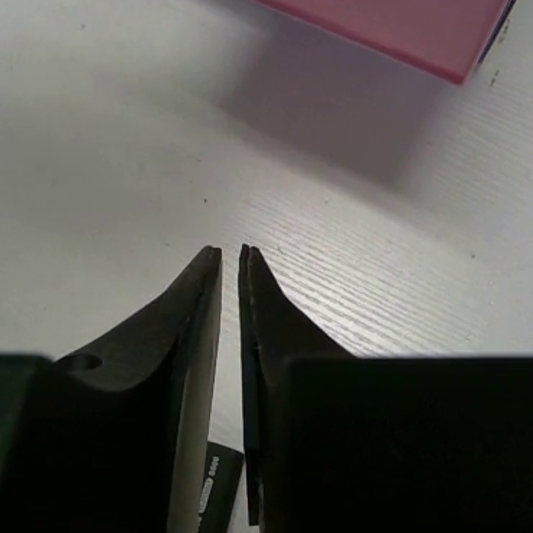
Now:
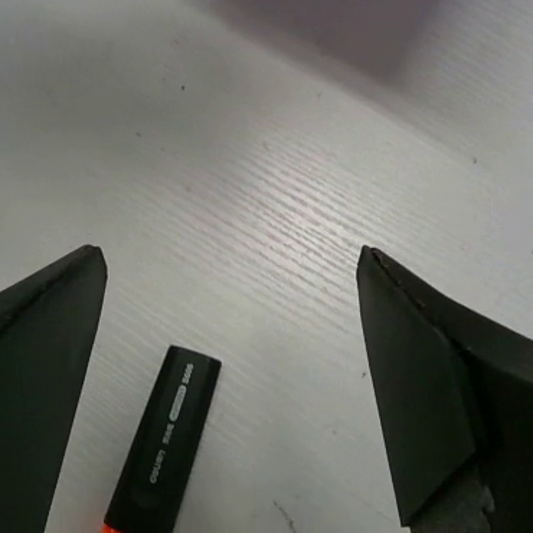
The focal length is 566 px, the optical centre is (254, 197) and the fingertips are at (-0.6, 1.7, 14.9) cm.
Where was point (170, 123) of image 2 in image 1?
[194, 232]
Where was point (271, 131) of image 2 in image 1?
[284, 236]
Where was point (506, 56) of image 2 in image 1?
[495, 158]
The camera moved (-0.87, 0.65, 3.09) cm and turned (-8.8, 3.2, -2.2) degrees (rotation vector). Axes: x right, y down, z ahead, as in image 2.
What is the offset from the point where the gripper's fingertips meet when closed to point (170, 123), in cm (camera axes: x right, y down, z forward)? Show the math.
In image 1: (194, 232)
Lens distortion: small
Corrected for the turn = (194, 232) rotated by (8.8, -3.2, 2.2) degrees = (162, 142)
Disparity in y = 142 - 123 = 19 px
Pixels from centre = 142 - 197 = -55 px
Depth = (focal length * move down - pixels from centre * move ahead) / disparity = (566 * 0.65 - (-55) * 3.09) / 19 = (367.9 - (-169.95)) / 19 = 537.85 / 19 = 28.3 cm
Right of the camera = (x - centre x) * depth / focal length = (170 - 254) * 28.3 / 566 = -4.2 cm
Down from the camera = (y - centre y) * depth / focal length = (123 - 197) * 28.3 / 566 = -3.7 cm
Offset = (right, down, depth) - fingertips = (-4.2, -3.7, 28.3) - (-0.6, 1.7, 14.9) = (-3.6, -5.4, 13.4) cm
Between the fingers? no
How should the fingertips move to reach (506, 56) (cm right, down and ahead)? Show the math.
In image 1: (495, 158)
Lens distortion: small
Corrected for the turn = (495, 158) rotated by (8.8, -3.2, 2.2) degrees = (466, 80)
Disparity in x = 466 - 506 = -40 px
Pixels from centre = 466 - 254 = 212 px
Depth = (focal length * move right - pixels from centre * move ahead) / disparity = (566 * (-0.87) - 212 * 3.09) / (-40) = (-492.42 - 655.08) / (-40) = -1147.5 / (-40) = 28.7 cm
Right of the camera: about 13.0 cm
Down from the camera: about -7.2 cm
Offset = (right, down, depth) - fingertips = (13.0, -7.2, 28.7) - (-0.6, 1.7, 14.9) = (13.6, -8.9, 13.8) cm
Between the fingers? no
